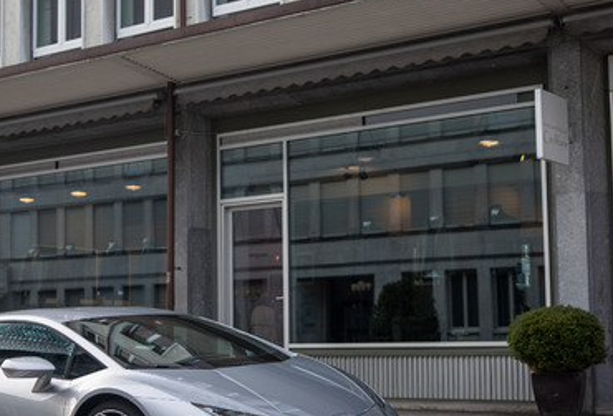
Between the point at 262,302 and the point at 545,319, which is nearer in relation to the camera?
the point at 545,319

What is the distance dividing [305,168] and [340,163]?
56 centimetres

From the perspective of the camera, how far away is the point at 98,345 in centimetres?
726

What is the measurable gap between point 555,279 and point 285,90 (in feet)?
14.6

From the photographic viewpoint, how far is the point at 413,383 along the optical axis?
45.1 feet

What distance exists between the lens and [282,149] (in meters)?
15.3

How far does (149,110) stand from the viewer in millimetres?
15542

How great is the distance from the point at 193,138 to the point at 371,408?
9.16 m

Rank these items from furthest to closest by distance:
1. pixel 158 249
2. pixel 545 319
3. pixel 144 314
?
pixel 158 249, pixel 545 319, pixel 144 314

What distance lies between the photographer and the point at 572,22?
12.2 m

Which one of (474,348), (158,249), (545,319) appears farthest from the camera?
(158,249)

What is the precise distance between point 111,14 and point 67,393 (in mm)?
11184

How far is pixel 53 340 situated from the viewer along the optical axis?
7474 mm

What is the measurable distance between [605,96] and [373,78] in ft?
9.68

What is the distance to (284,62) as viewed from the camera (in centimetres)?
1399

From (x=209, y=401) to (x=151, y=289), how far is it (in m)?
10.2

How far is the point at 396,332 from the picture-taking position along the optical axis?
14130 mm

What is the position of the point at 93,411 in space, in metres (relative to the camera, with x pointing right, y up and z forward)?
(-1.31, -1.26, 6.79)

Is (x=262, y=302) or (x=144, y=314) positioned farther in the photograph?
(x=262, y=302)

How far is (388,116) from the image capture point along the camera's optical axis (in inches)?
566

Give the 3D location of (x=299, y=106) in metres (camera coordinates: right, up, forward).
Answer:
(-0.10, 1.38, 15.16)

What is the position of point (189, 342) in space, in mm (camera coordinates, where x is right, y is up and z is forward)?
(-811, -932, 7662)

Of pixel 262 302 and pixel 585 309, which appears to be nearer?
pixel 585 309
